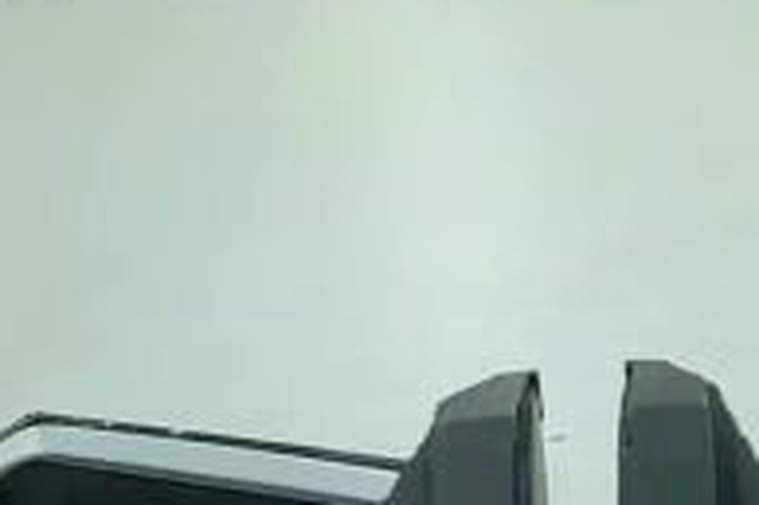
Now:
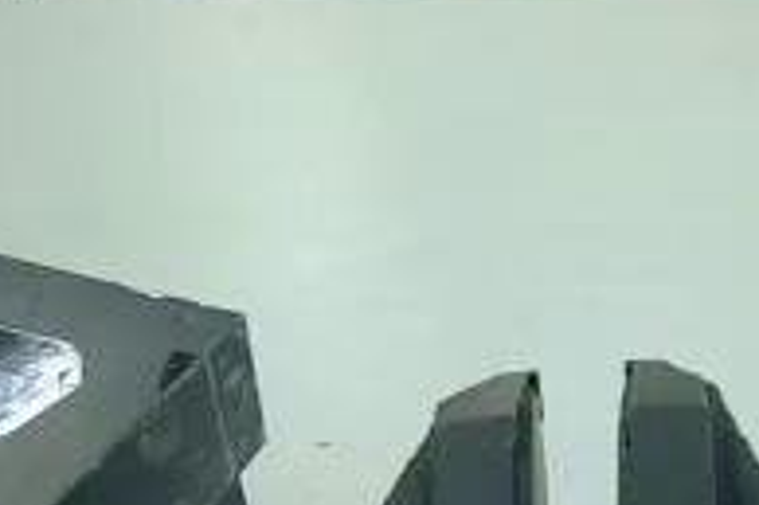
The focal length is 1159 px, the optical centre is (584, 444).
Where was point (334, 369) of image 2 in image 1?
[561, 358]
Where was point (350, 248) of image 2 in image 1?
[565, 233]
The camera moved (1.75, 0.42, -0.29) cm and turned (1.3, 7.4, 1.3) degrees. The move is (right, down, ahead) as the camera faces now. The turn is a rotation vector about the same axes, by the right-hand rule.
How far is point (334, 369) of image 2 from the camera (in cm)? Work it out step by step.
Same point in image 1: (561, 358)
Lens distortion: small
With the camera's turn undone = (561, 358) rotated by (-1.3, -7.4, -1.3) degrees = (408, 386)
Parallax in x = 408 − 334 = 74 px
Pixels from centre = 408 − 584 = -176 px
Depth = (focal length × move right − pixels from centre × move ahead) / parallax = (1159 × 1.75 − (-176) × (-0.29)) / 74 = (2028.25 − 51.04) / 74 = 1977.21 / 74 = 26.7 cm
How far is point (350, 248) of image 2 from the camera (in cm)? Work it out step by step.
Same point in image 1: (565, 233)
Lens distortion: small
With the camera's turn undone = (565, 233) rotated by (-1.3, -7.4, -1.3) degrees = (410, 260)
Parallax in x = 410 − 350 = 60 px
Pixels from centre = 410 − 584 = -174 px
Depth = (focal length × move right − pixels from centre × move ahead) / parallax = (1159 × 1.75 − (-174) × (-0.29)) / 60 = (2028.25 − 50.46) / 60 = 1977.79 / 60 = 33.0 cm
